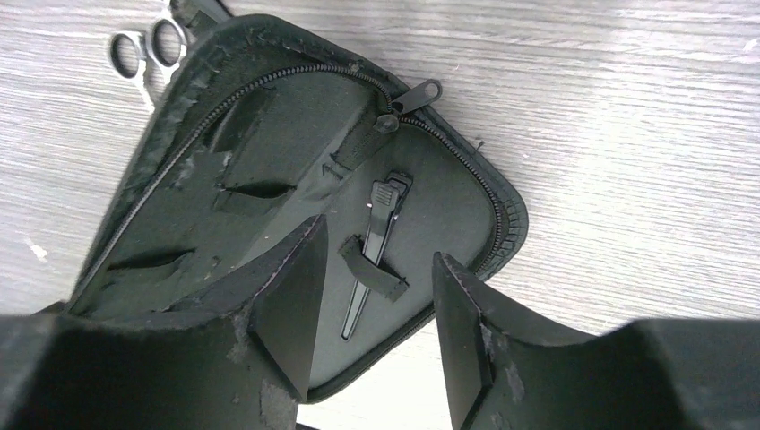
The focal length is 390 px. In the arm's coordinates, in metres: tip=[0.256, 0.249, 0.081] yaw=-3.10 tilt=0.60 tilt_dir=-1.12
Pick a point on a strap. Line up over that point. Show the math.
Strap: at (378, 279)
Where the gripper would land: (407, 211)
Error right in the picture ~ -0.015 m
Error up in the picture ~ -0.041 m
Picture right, in the arm's axes = (cos(yaw), sin(yaw)) = (cos(-3.10), sin(-3.10)) = (-0.999, -0.042)
Picture up, in the arm's axes = (-sin(yaw), cos(yaw)) = (0.042, -0.999)
Move = error right * picture right + error up * picture up = -0.015 * (-0.999, -0.042) + (-0.041) * (0.042, -0.999) = (0.013, 0.042) m
Target = tip + move = (0.256, 0.249) + (0.013, 0.042) = (0.269, 0.291) m
Distance to move = sqrt(0.013**2 + 0.042**2) = 0.044 m
Lined up to begin with (within 0.02 m)? 0.044 >= 0.02, so no
